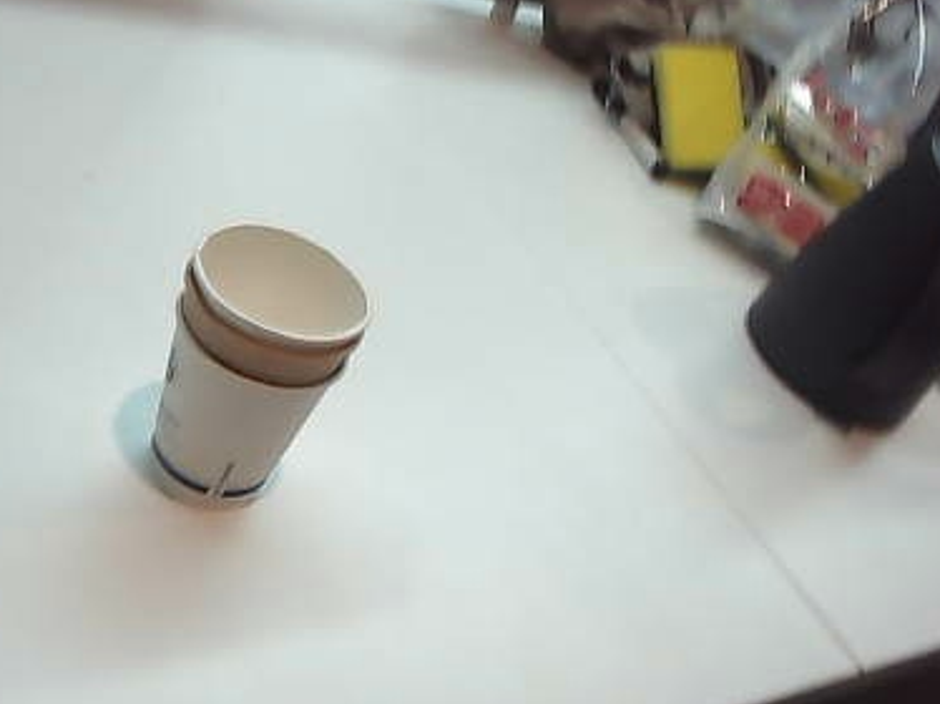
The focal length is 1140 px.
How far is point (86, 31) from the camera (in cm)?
75.2
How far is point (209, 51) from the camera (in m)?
0.80
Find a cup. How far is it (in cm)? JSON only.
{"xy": [272, 313], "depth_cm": 44.0}
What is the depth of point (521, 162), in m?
0.88
